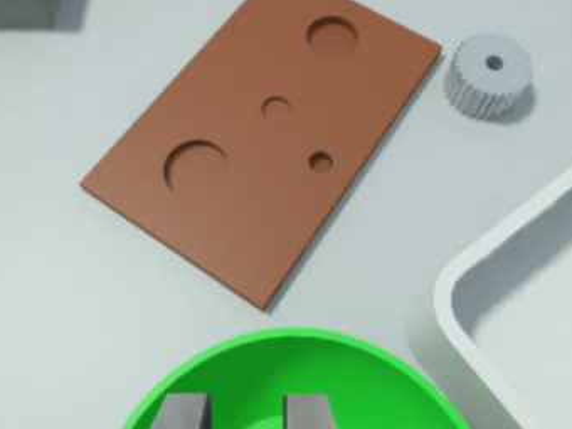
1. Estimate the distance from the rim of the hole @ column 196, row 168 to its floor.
0.6 cm
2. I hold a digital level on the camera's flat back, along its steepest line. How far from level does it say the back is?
21 degrees
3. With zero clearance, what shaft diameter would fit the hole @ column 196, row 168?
3.1 cm
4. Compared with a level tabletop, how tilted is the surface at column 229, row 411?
59 degrees
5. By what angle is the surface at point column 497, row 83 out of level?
0 degrees
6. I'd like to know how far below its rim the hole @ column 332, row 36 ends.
0.6 cm
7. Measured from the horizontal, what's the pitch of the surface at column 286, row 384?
61 degrees
